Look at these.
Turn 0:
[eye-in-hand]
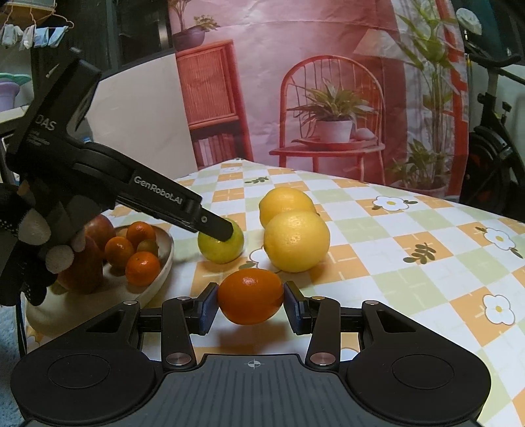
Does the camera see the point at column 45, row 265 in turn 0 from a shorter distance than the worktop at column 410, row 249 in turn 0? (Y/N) Y
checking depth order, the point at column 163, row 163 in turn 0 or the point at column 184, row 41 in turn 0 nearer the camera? the point at column 184, row 41 in turn 0
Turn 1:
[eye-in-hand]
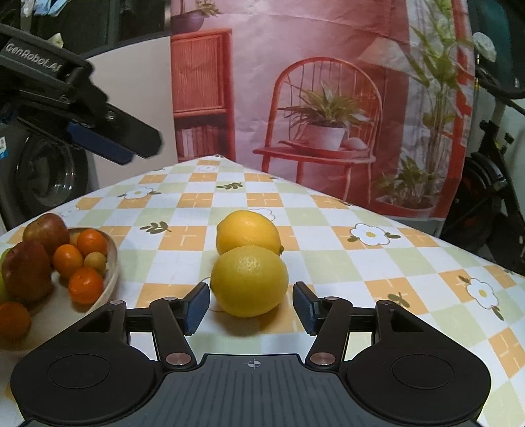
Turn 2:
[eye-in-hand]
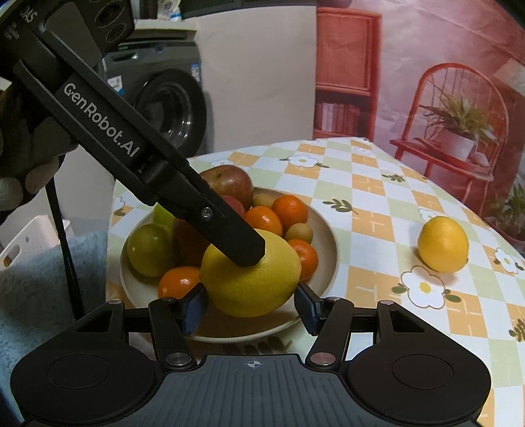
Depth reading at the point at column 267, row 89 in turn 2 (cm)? 103.1 cm
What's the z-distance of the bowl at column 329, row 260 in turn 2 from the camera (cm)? 19.7 cm
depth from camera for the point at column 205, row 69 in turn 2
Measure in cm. 106.5 cm
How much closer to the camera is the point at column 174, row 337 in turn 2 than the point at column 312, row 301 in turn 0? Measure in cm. 3.5 cm
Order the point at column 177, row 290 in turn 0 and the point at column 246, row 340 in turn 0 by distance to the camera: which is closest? the point at column 246, row 340 in turn 0
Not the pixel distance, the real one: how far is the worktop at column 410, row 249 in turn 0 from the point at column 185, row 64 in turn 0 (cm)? 84.8 cm
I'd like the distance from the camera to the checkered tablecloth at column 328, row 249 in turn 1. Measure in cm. 27.3 cm
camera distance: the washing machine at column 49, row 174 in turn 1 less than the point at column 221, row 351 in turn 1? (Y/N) N
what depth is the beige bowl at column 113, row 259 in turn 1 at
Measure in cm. 22.0 cm
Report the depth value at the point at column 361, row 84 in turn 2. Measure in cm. 61.5 cm
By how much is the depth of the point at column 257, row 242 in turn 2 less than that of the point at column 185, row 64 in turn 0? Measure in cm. 56.5 cm
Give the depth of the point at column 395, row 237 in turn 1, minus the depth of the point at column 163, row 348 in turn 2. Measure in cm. 23.3 cm
